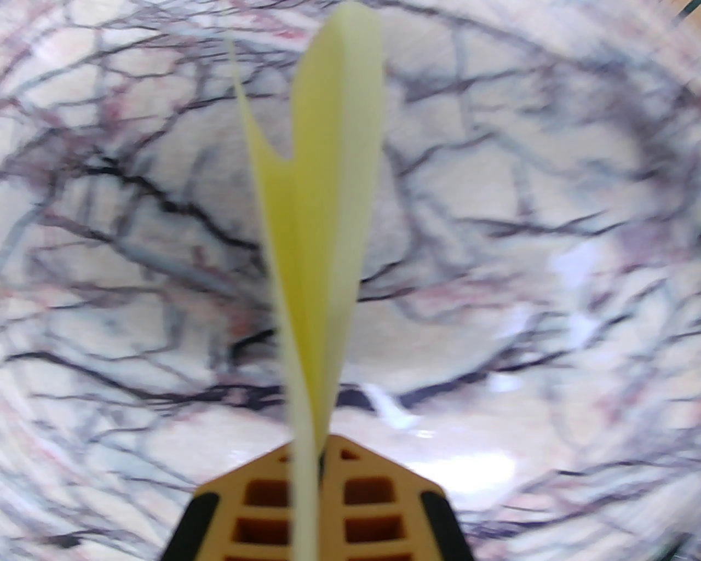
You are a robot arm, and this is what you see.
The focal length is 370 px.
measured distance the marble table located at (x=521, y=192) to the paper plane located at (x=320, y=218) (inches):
4.1
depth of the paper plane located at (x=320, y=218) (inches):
6.6
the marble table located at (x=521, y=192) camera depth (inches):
6.3
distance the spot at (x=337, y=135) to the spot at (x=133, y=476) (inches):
8.4
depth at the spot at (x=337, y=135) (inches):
6.7
